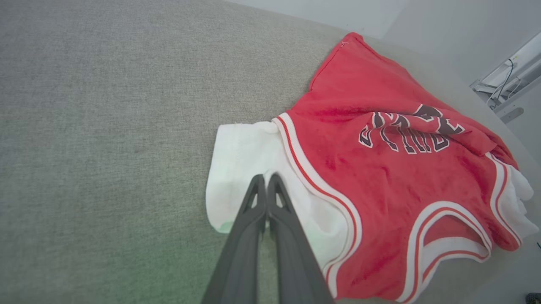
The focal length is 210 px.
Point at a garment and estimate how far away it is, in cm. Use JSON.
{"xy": [410, 169], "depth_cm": 19.7}
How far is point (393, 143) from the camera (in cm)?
21.5
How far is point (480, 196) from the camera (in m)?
0.222
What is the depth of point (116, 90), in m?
0.156
